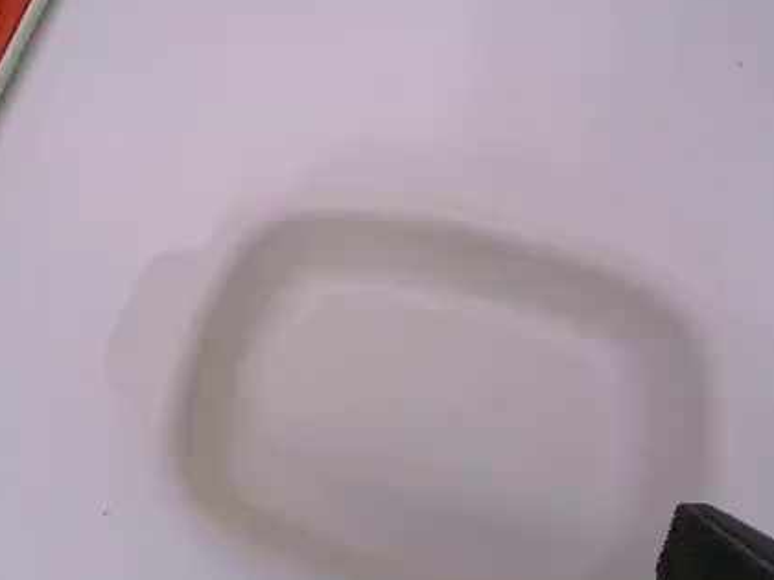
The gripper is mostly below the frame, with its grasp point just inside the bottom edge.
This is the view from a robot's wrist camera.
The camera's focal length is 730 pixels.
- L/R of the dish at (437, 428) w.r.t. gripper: right
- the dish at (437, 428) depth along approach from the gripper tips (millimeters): 160
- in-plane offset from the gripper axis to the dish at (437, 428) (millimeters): right by 45, then down by 99
